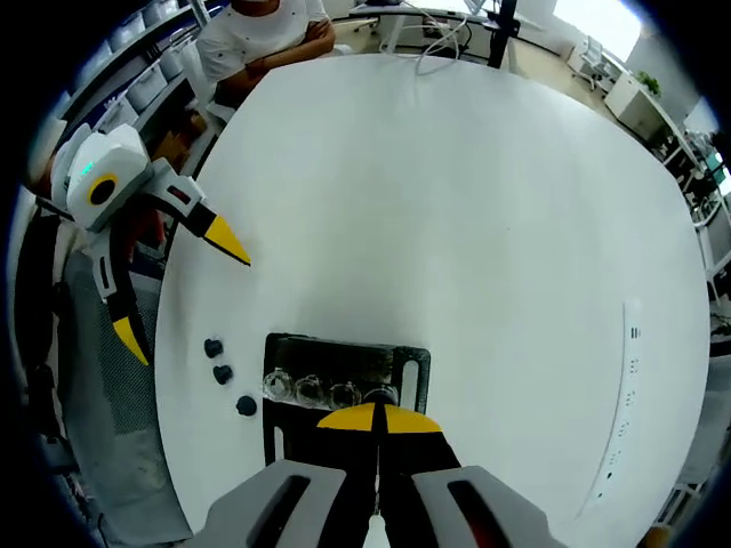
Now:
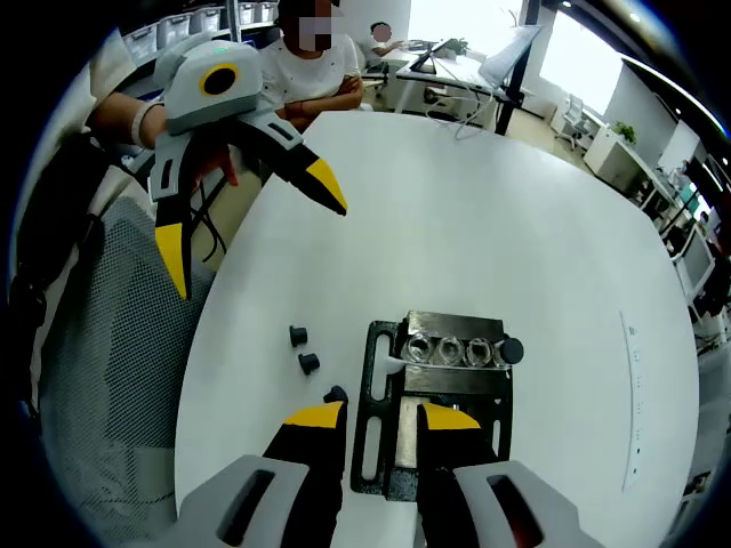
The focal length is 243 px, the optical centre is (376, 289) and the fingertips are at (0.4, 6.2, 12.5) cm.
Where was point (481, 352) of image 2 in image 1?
[347, 398]
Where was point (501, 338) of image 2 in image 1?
[380, 386]
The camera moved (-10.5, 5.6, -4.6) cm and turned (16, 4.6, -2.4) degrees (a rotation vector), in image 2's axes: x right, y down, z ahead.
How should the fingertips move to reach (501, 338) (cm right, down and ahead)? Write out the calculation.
Same point in image 1: (380, 386)
Lens distortion: too large to triangulate
Estimated depth: about 16.4 cm
Right of the camera: about 9.5 cm
Down from the camera: about 3.7 cm
Offset = (right, down, depth) - fingertips = (9.5, 3.7, 16.4) - (0.4, 6.2, 12.5) = (9.1, -2.5, 3.9) cm
Between the fingers? no
